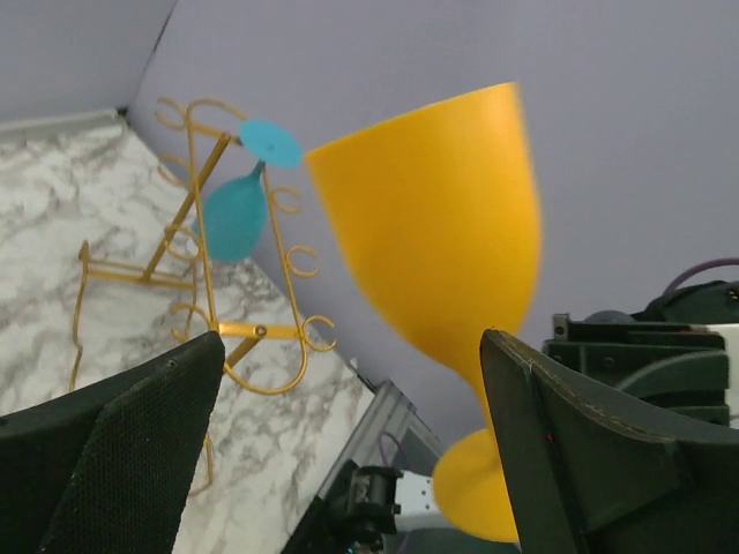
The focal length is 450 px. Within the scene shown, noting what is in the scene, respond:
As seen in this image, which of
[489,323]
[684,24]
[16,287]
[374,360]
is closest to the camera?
[489,323]

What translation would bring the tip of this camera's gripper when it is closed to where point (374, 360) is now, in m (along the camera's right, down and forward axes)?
(0.009, 0.139, 0.774)

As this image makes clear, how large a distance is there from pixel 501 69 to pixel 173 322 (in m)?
0.601

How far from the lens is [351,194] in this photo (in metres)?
0.157

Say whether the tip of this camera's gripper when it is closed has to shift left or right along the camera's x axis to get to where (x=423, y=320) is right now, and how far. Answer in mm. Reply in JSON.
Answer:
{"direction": "right", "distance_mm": 26}

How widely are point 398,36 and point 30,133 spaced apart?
59.0cm

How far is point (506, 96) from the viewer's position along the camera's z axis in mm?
150

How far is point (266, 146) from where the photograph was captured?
495 mm

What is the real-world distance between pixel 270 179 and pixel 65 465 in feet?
2.624

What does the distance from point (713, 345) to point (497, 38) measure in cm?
49.4

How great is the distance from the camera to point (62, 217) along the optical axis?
66.5 centimetres

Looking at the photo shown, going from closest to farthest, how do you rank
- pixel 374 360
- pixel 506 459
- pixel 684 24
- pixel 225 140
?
pixel 506 459
pixel 225 140
pixel 684 24
pixel 374 360

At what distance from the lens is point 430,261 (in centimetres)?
15.6

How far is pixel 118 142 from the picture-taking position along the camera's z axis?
80.9 centimetres

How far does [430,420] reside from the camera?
941 mm

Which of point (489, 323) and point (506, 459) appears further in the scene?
point (489, 323)

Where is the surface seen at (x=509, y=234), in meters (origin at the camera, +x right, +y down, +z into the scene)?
(0.047, -0.017, 0.157)

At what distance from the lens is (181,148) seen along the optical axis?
882 mm

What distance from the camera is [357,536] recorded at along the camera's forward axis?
0.594 meters

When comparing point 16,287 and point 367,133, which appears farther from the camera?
point 16,287

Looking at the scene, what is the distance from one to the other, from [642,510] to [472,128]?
11.5 cm

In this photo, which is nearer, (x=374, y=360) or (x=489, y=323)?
(x=489, y=323)

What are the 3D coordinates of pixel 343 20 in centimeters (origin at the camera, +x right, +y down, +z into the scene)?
(-4.5, -38.8, 66.3)

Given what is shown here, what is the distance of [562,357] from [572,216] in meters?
0.428

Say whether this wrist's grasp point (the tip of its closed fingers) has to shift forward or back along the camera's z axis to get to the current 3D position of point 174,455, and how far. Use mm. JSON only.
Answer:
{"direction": "back", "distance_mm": 38}

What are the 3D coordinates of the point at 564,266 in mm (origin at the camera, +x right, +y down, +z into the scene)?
(290, -26, 689)

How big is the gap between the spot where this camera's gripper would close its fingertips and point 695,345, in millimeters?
229
